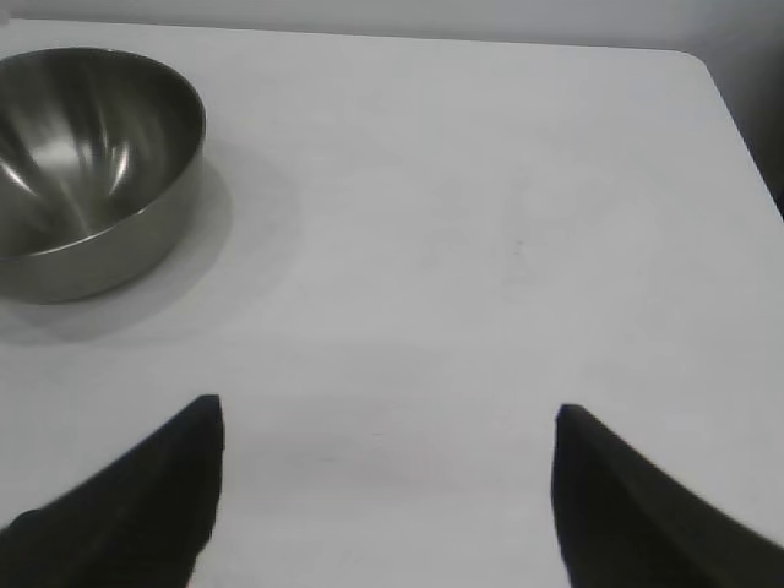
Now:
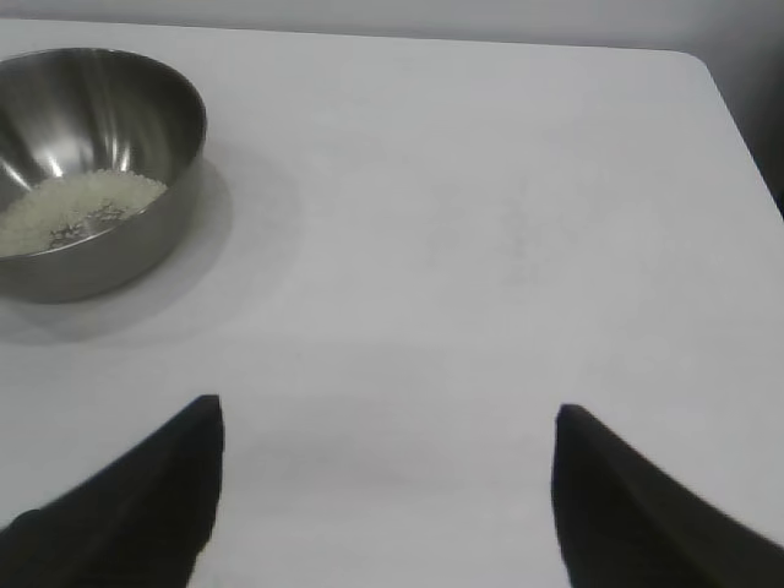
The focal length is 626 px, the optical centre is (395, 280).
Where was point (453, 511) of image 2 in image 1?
[454, 511]
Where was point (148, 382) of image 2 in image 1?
[147, 383]
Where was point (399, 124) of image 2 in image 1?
[399, 124]
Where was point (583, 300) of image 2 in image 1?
[583, 300]
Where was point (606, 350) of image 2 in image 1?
[607, 350]
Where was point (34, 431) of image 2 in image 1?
[33, 432]
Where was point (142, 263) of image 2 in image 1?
[141, 264]
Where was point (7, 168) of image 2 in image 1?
[6, 168]
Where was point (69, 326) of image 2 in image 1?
[68, 327]
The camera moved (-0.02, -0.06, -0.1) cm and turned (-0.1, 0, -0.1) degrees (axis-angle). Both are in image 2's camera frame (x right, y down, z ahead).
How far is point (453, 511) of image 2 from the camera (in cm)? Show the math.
In image 1: (454, 511)
Lens distortion: small
Without the rotation = (454, 511) rotated by (0.1, 0, 0.1) degrees = (454, 510)
Parallax in x = 454 - 453 = 1 px, too small to triangulate
Estimated depth ~ 33.6 cm
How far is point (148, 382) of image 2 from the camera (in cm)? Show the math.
In image 1: (147, 383)
Lens distortion: small
Without the rotation = (147, 383) rotated by (0.1, 0, 0.1) degrees = (147, 381)
Parallax in x = 147 - 148 = -1 px, too small to triangulate
Estimated depth ~ 39.1 cm
